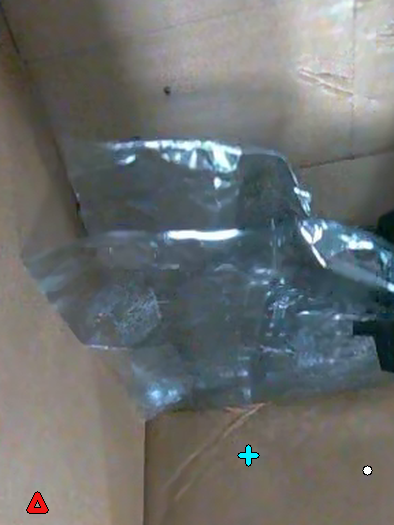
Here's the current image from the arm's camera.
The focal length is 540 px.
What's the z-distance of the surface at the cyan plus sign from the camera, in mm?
about 257 millimetres
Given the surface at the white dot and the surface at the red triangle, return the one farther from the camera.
the surface at the white dot
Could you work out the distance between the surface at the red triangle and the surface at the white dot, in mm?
about 162 millimetres
